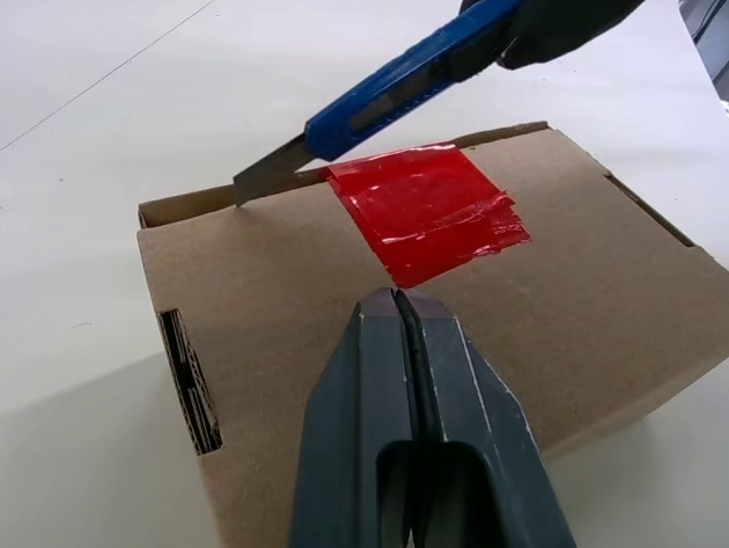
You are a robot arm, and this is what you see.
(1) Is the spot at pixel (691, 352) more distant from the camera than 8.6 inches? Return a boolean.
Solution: False
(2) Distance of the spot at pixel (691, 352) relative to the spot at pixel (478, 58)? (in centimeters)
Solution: 9.1 centimeters
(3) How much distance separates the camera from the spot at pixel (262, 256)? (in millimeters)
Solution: 120 millimeters
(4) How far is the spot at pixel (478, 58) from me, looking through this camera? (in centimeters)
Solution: 11.5 centimeters
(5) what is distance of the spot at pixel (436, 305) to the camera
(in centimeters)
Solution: 8.2 centimeters
